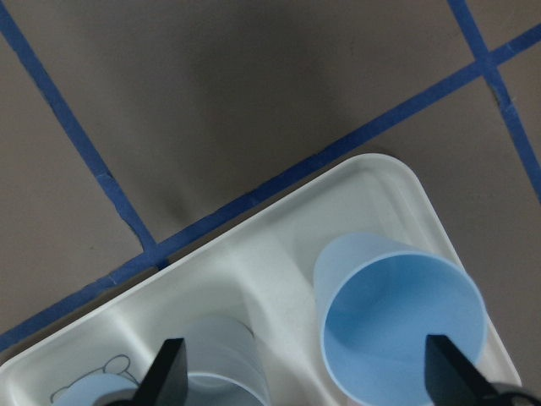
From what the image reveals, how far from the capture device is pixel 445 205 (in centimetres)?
25.9

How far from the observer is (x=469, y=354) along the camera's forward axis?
183mm

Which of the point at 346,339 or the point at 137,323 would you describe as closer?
the point at 346,339

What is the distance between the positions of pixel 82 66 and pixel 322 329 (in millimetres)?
199

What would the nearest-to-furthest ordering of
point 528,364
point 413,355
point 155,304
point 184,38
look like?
point 413,355 < point 184,38 < point 155,304 < point 528,364

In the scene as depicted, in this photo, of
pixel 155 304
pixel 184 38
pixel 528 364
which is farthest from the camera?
pixel 528 364

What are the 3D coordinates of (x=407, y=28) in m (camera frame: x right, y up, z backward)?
(0.083, 0.108, -0.240)

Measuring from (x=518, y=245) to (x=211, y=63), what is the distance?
9.26 inches

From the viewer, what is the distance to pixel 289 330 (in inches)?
10.29

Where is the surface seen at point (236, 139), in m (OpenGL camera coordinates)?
(-0.023, 0.040, -0.243)

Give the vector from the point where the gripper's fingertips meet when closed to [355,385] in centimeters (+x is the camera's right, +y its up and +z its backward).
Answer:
(2.7, -2.8, -2.5)

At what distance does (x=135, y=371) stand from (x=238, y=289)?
3.45 inches

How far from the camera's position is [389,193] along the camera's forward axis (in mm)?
251

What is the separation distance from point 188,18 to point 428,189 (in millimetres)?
183

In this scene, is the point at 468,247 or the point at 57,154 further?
the point at 468,247

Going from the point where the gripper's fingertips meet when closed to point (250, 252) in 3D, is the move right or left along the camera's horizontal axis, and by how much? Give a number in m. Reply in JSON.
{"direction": "left", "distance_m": 0.027}

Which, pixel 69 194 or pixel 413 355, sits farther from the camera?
pixel 69 194

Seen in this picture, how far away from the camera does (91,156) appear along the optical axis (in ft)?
0.78

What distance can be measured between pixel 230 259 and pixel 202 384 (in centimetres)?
8.6

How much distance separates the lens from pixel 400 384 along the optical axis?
0.20m

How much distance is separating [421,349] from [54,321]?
0.22 metres

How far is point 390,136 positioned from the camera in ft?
0.82

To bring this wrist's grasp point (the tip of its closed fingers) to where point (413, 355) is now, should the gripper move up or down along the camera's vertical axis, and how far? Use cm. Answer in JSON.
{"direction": "down", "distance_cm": 2.3}

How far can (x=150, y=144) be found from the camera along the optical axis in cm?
23.9

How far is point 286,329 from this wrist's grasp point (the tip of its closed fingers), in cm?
10.4

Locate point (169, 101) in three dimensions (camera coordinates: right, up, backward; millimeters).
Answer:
(-62, 62, -236)

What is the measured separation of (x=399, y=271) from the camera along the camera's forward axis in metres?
0.25
